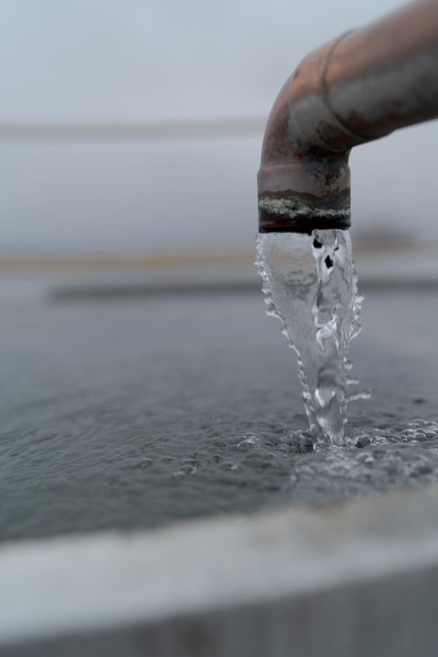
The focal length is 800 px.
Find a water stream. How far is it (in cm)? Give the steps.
Pixel: (315, 319)
Endpoints: (299, 234), (338, 443)
Size in pixels = sqrt((338 - 299)^2 + (443 - 234)^2) = 213 px
Actual size: about 7.8 cm
Distance from the camera = focal length * actual size / size in pixels = 800 * 7.8 / 213 = 29.3 cm
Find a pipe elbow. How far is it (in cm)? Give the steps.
Pixel: (304, 155)
Endpoints: (301, 231), (311, 52)
Size in pixels = sqrt((311 - 301)^2 + (231 - 52)^2) = 179 px
Actual size: about 5.8 cm
Distance from the camera = focal length * actual size / size in pixels = 800 * 5.8 / 179 = 25.9 cm
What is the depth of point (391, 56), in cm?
20.9
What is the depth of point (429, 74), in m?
0.20
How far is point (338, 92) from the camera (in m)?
0.23
